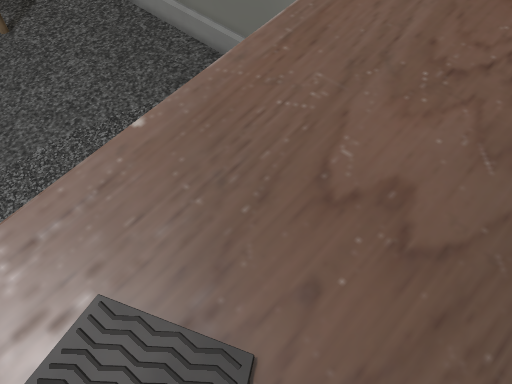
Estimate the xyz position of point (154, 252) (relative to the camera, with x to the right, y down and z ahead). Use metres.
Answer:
(-0.046, 0.027, 0.219)

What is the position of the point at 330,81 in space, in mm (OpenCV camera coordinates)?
(42, -63, 276)

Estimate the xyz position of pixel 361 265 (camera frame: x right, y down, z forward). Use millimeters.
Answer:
(46, 32, 210)

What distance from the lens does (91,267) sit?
0.217 metres

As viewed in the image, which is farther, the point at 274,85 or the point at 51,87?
the point at 51,87

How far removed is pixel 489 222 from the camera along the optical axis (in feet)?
0.716

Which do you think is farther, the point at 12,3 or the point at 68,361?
the point at 12,3

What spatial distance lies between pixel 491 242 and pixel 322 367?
0.094 meters

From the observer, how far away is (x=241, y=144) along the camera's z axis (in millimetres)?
253

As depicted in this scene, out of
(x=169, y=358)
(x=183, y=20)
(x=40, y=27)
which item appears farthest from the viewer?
(x=40, y=27)

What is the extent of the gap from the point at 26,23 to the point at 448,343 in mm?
1840

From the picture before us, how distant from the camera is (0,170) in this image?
130.3cm

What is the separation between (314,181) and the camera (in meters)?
0.237

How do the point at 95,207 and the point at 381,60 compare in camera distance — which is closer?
the point at 95,207

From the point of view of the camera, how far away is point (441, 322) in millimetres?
194

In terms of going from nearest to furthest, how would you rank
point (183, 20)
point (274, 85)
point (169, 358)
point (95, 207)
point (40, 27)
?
1. point (169, 358)
2. point (95, 207)
3. point (274, 85)
4. point (183, 20)
5. point (40, 27)

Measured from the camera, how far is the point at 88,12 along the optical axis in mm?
1694

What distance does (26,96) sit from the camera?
146.5cm

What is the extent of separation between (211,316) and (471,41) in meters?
0.222

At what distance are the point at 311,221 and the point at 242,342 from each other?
6.4cm

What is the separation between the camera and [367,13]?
31.0 centimetres

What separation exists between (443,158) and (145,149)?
0.152 metres

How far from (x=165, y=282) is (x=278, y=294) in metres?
0.049
